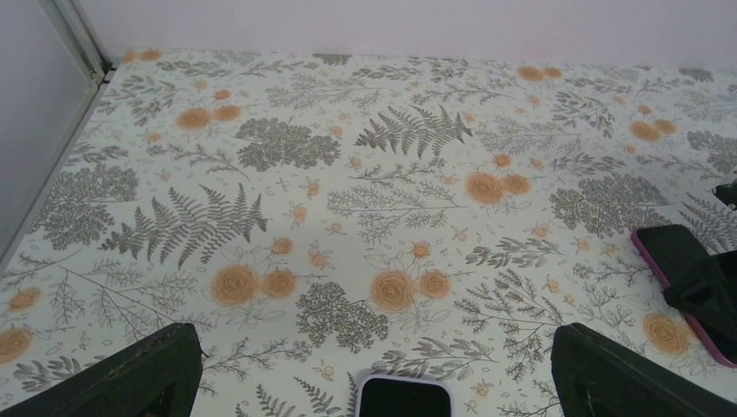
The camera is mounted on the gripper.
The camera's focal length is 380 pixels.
Along the viewing direction, how far away is the point at (443, 95)? Round it.
54 centimeters
Give me the depth of the point at (151, 255). Round it.
35 centimeters
Checking: how far is the point at (288, 386) from my camera right now? Round it.
30 centimeters
Which one's nearer, the point at (296, 122) or the point at (625, 100)?
the point at (296, 122)
What distance separates the point at (78, 69) from the camera? Round it.
51 centimeters
How far is the point at (625, 100) to the point at (151, 255)? Round it.
66 centimeters
